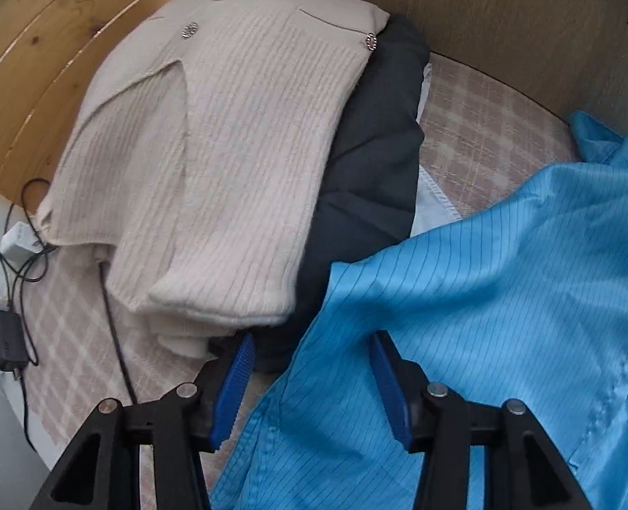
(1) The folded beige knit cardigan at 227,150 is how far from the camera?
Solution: 10.1 centimeters
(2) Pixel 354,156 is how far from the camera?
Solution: 11.6 centimeters
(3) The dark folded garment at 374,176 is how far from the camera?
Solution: 11.7 centimeters
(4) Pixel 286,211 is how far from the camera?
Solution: 10.5 centimeters
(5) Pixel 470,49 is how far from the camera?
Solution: 18.5 centimeters
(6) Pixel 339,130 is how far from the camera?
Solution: 11.8 centimeters
